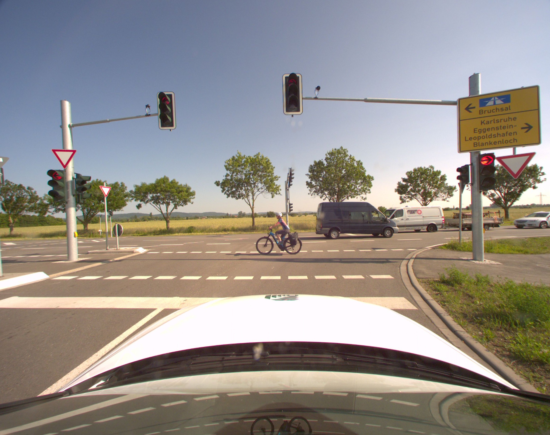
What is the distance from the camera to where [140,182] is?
32.2 m

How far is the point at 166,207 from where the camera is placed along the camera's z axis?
112 ft

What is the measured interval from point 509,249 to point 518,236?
252 inches

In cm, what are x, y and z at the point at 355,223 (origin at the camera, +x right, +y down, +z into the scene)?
(533, 50, 1422)

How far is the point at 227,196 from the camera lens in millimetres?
35200

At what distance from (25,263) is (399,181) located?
41.4 meters

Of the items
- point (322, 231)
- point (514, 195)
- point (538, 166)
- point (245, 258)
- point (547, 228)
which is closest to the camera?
point (245, 258)

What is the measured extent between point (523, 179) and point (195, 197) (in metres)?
52.8

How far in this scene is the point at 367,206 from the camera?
14320 mm

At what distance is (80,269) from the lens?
6509 mm

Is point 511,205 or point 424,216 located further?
point 511,205

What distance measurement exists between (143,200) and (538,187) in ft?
198

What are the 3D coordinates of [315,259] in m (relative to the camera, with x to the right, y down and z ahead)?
(1.29, 1.50, 7.22)

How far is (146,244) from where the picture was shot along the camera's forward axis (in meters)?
13.5

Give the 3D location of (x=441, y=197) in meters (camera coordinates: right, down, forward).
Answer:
(25.11, -2.79, 31.68)

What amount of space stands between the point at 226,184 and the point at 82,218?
86.5ft

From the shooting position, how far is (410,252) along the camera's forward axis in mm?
8095

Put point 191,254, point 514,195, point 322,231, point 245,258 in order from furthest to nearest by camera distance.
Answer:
point 514,195, point 322,231, point 191,254, point 245,258

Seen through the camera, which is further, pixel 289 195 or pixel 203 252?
pixel 289 195

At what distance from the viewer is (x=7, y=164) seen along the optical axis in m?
5.39

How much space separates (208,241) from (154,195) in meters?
23.5

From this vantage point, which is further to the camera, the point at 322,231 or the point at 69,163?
the point at 322,231

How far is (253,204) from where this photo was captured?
1317 inches
